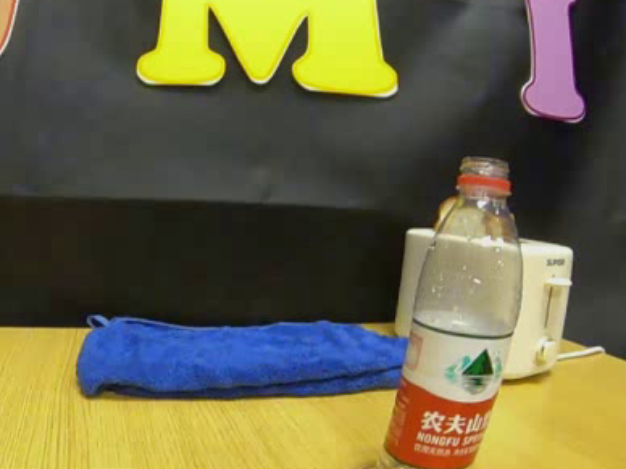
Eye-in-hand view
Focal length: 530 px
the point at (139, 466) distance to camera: 28.3 centimetres
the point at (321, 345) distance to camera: 51.0 centimetres
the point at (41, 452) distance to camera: 27.4 centimetres
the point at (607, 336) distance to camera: 74.4 centimetres
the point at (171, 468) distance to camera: 28.8 centimetres
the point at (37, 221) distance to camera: 53.7 centimetres
